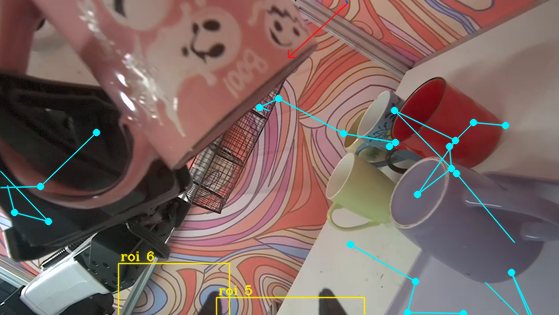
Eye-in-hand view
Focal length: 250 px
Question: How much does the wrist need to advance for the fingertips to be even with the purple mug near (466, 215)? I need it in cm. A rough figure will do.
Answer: 10

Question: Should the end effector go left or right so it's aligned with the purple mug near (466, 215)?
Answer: right

